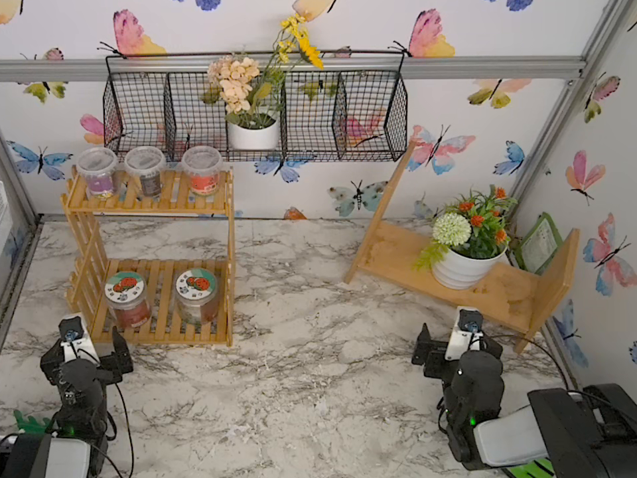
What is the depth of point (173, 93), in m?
0.978
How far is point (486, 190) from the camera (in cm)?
92.5
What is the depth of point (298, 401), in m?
0.938
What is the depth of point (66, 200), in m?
0.872
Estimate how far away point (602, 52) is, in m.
0.916
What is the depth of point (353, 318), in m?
1.053
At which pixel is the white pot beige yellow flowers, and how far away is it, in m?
(249, 87), 0.837 m
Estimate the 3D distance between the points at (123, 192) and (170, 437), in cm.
44.5
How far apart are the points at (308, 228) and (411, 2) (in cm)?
51.8
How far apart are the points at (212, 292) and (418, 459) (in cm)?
47.3
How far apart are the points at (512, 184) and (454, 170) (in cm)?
15.8
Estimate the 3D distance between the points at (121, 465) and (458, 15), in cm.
99.9
